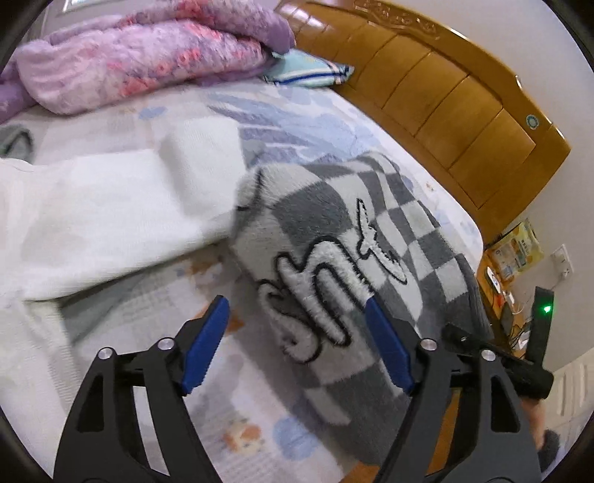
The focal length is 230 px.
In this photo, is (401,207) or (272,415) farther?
(401,207)

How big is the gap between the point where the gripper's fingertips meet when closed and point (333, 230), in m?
0.049

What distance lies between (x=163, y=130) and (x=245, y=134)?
15.0 centimetres

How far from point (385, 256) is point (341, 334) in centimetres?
7.1

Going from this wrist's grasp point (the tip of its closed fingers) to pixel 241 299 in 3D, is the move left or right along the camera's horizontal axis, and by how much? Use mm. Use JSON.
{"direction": "left", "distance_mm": 51}

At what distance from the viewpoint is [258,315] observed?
0.658 ft

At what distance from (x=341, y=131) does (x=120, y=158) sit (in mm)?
528

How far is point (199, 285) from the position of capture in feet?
0.626

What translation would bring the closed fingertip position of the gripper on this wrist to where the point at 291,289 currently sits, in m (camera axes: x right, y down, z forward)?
(-0.003, -0.002, 0.014)

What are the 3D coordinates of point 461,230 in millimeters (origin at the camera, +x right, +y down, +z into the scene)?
(467, -25, 512)

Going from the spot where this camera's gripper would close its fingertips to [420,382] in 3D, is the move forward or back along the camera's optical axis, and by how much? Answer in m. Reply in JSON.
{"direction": "back", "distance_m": 0.075}

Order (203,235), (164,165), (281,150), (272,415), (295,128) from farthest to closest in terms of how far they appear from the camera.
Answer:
(295,128) > (281,150) > (164,165) > (203,235) > (272,415)

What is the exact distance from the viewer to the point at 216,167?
237mm

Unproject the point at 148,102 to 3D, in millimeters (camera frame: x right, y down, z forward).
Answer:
(-311, -288, 337)

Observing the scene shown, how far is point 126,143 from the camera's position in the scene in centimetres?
25.8

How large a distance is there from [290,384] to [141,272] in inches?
6.60

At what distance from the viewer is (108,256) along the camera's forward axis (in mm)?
141

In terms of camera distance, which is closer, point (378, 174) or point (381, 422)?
point (381, 422)

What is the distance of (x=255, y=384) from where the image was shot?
6.34 inches

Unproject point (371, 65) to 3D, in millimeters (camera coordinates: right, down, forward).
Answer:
(300, -693, 667)

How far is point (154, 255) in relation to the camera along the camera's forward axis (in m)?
0.166

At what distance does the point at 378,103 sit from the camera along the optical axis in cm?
70.8

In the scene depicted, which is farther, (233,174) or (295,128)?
(295,128)

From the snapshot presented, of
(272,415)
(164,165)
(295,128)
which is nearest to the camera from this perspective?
(272,415)

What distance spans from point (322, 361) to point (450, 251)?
0.208 metres

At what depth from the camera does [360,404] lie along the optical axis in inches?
4.96
